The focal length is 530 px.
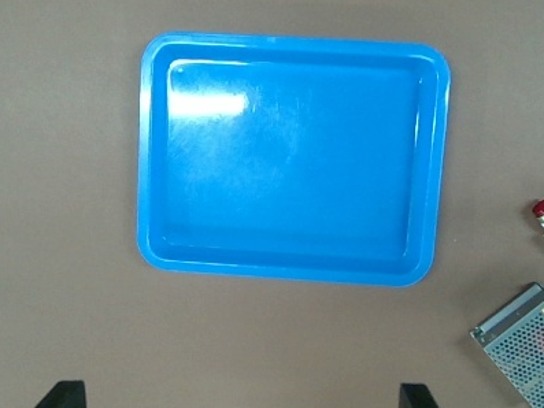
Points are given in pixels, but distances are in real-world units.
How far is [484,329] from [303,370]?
217 mm

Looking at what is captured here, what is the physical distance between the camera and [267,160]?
61.1 centimetres

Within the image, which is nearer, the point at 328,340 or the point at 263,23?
the point at 263,23

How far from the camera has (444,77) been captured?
56.0 cm

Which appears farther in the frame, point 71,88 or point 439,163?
point 71,88

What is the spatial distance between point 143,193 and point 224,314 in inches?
6.78

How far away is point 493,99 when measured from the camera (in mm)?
591

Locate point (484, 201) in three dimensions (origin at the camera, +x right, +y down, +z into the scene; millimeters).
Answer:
(243, -2, 605)

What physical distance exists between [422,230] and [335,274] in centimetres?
10.8

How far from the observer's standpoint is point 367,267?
604mm

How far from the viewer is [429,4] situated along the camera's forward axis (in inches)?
22.93

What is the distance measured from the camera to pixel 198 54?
1.937 feet

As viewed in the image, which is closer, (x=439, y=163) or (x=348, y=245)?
(x=439, y=163)

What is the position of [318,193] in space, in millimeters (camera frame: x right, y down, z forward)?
(54, -12, 613)

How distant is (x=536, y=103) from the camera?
589 mm

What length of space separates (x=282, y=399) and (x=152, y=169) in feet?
1.045

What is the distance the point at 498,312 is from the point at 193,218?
370mm

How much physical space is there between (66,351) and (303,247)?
320 mm

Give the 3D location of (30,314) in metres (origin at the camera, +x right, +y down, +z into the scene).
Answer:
(-0.296, 0.135, 0.648)

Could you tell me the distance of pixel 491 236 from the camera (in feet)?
1.999

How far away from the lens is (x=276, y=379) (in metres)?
0.643
